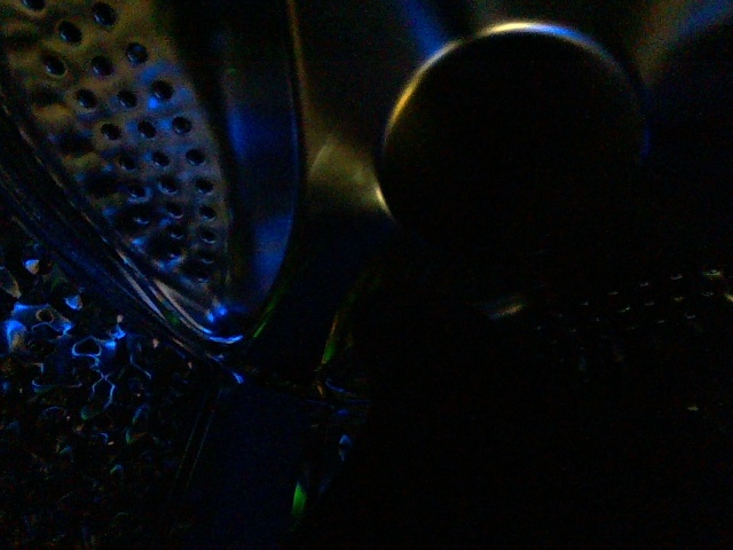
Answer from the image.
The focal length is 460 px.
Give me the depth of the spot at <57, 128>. 21.8 centimeters
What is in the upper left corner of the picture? It is a shiny metal surface with rows of small round holes, like the inside of a washing machine drum.
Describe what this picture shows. It is a very dark view of shiny metal surfaces with blue and yellowish reflections, including a panel full of holes on the left, a dark round shape at the upper right and a bumpy, glinting texture at the lower left.
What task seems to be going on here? The picture is too dark to be sure, but the camera seems to be reaching into or looking around a metal drum-like space, with no handling of any item visible.
